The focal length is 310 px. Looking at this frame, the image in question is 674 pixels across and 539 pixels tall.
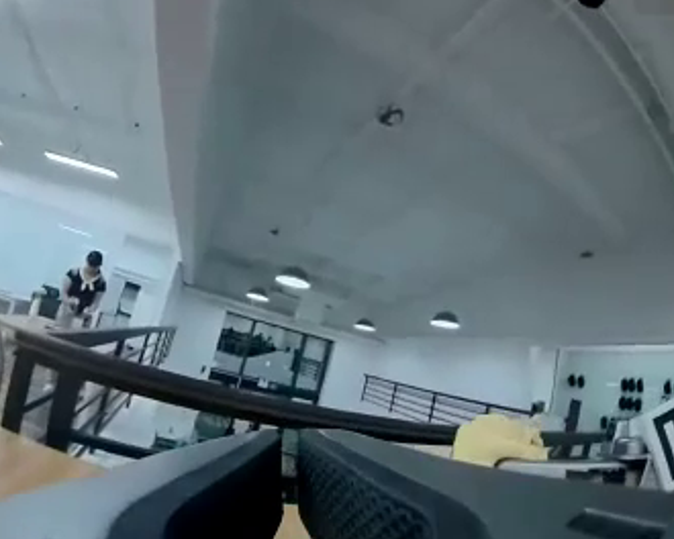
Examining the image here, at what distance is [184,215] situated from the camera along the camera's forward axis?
2.748 m

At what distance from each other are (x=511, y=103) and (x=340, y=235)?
11.092 feet

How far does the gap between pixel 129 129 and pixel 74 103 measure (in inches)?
33.60

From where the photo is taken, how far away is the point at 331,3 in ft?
6.221

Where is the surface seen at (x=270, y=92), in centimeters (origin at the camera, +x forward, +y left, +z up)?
(280.0, 61.0, 177.1)

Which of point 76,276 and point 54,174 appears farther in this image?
point 54,174

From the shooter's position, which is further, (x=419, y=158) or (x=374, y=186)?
(x=374, y=186)

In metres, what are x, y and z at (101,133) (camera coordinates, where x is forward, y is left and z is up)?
(3.489, 3.336, 2.046)

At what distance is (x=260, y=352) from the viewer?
7.064 meters

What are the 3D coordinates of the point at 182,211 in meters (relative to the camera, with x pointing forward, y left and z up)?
(2.666, 1.443, 0.569)

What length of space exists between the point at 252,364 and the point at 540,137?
22.361 feet

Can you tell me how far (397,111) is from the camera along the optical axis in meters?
2.041

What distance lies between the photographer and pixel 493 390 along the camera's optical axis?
5780 millimetres

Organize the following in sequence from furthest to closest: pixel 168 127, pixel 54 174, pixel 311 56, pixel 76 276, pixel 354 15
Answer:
1. pixel 54 174
2. pixel 76 276
3. pixel 311 56
4. pixel 354 15
5. pixel 168 127

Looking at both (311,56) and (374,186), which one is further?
(374,186)

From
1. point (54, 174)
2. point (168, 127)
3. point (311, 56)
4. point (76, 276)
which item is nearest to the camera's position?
point (168, 127)

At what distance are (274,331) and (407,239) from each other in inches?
157.30

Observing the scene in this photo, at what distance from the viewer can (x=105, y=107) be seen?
9.984 ft

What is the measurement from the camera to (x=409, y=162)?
3.434 metres

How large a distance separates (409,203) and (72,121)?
16.165 feet

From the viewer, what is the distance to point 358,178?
3.896m

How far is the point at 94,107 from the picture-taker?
9.917 feet

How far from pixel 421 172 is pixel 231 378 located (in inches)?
234.04
